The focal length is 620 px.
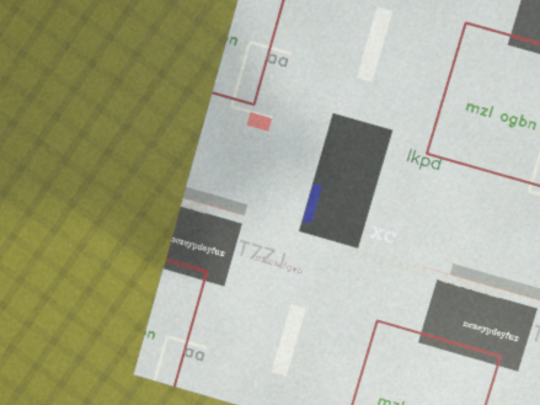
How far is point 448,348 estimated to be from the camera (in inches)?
8.61

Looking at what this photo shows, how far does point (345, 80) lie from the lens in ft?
0.72

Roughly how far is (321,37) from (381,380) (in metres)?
0.12

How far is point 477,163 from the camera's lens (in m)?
0.22

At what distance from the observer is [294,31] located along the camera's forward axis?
0.22 m

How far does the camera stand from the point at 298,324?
220mm

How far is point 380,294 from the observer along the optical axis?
0.22 metres

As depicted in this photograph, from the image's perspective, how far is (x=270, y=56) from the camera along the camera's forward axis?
0.22 m

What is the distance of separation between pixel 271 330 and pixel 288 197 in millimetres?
48

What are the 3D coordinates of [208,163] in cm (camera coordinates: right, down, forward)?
(-2.2, -1.4, 22.2)

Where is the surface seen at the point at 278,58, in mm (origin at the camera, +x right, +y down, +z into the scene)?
(3, -51, 221)

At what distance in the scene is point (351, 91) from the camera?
221 mm

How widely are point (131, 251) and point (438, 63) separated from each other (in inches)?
5.04

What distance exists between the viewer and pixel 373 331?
0.720 feet

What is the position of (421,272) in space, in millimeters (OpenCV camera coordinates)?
(54, 25, 219)
